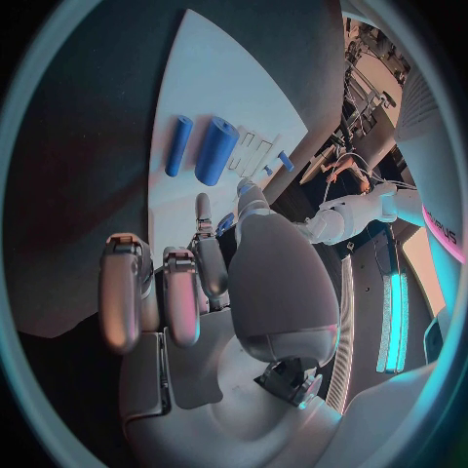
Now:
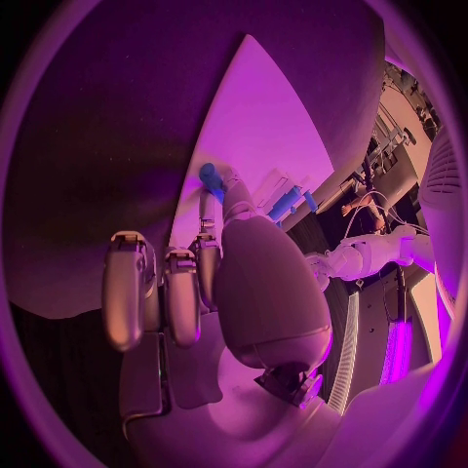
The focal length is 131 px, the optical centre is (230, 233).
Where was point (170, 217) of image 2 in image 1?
[143, 191]
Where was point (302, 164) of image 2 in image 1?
[269, 122]
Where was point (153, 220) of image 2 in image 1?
[128, 196]
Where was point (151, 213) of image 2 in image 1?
[125, 188]
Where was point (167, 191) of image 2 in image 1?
[136, 163]
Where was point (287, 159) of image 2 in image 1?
[250, 117]
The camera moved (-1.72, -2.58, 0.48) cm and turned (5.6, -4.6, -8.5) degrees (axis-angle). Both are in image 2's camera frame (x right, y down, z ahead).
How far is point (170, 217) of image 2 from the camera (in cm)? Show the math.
Match in image 1: (143, 191)
Lens distortion: too large to triangulate
Depth by eye ≈ 13.6 cm
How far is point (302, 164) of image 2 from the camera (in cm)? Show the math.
Match in image 1: (269, 122)
Lens distortion: too large to triangulate
Depth by eye ≈ 17.7 cm
